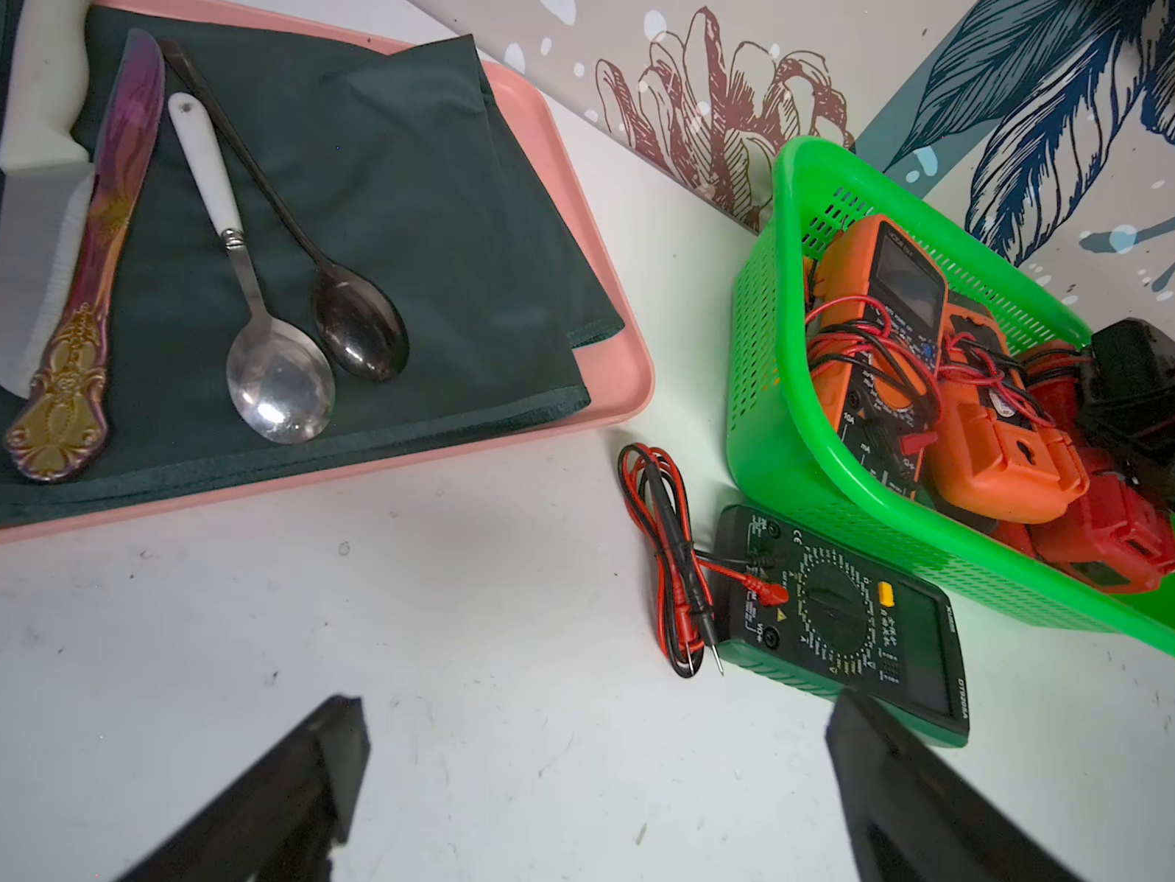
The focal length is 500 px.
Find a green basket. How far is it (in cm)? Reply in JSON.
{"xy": [796, 471], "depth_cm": 25.6}
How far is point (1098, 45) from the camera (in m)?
0.351
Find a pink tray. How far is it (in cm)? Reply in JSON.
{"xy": [615, 363], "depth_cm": 30.5}
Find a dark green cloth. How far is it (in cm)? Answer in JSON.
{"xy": [384, 145], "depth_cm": 28.4}
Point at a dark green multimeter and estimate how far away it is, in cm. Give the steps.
Location: (866, 624)
Opposite edges: (818, 694), (870, 559)
Span in pixels = √((870 − 818)² + (694 − 559)²) = 145 px
Actual span ≈ 8.4 cm
Distance from the camera = focal length × actual span ÷ span in pixels = 500 × 8.4 ÷ 145 = 29.0 cm
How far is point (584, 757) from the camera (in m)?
0.212
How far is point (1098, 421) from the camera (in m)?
0.332
